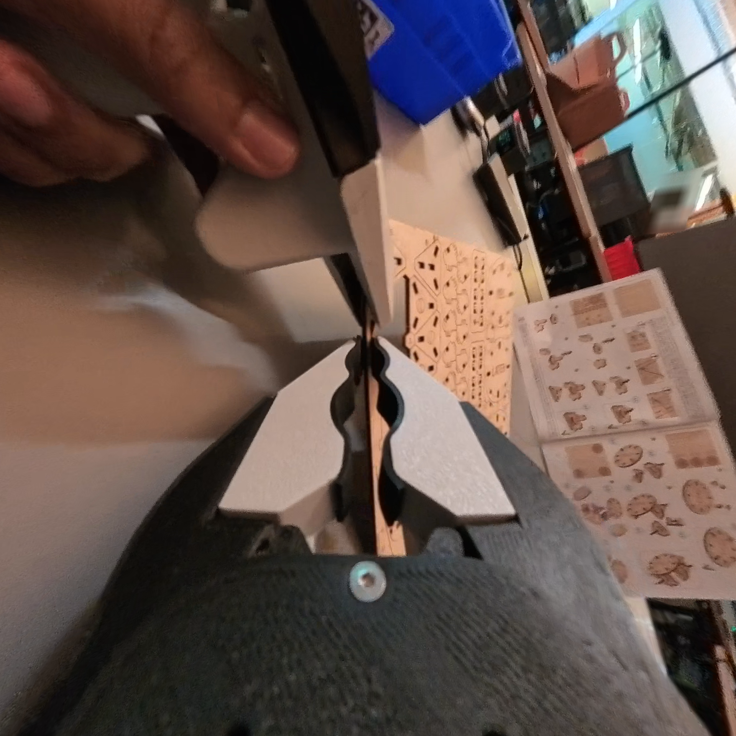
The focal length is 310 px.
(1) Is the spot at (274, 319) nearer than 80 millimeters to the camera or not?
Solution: No.
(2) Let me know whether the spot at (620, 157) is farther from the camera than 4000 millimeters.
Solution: No.
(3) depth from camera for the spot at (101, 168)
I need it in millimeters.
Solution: 89 millimeters.
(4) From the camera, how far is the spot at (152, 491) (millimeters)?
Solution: 102 millimeters.
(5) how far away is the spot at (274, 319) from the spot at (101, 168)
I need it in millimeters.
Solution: 78 millimeters.
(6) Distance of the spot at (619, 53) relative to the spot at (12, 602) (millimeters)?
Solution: 2507 millimeters.
